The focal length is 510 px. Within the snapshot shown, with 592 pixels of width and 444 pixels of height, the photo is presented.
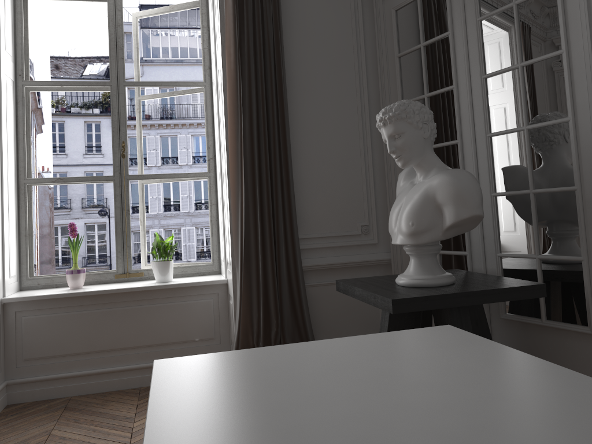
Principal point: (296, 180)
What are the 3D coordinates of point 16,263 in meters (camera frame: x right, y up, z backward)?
(-2.00, -0.60, -3.66)

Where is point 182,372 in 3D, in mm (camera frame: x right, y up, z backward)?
(-282, -476, -1270)

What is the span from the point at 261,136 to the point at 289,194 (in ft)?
1.42

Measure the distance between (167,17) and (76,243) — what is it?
428 centimetres

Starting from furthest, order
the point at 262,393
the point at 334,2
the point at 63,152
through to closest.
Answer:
the point at 63,152, the point at 334,2, the point at 262,393

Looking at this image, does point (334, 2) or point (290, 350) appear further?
point (334, 2)

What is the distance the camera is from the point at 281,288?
3.29m

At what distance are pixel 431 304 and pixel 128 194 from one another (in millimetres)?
2589

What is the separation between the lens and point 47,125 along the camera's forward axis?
641 cm

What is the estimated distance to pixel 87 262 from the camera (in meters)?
6.46

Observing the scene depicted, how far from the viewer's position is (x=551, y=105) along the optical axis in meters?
2.53

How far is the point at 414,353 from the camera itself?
4.31ft

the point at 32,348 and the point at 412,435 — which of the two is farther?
the point at 32,348

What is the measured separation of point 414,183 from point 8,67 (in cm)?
298

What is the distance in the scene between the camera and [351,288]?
2597 mm

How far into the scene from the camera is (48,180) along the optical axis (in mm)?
3789

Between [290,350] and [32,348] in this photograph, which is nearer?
[290,350]

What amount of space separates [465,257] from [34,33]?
5.95m

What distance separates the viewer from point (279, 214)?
3.35 m

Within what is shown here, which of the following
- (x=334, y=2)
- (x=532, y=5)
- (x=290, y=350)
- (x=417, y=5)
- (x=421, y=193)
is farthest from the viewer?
(x=334, y=2)

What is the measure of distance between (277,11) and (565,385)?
3.00 meters

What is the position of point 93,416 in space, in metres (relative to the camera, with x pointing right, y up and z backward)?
(-1.20, -1.40, -3.03)

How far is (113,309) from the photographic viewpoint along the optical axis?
11.6ft
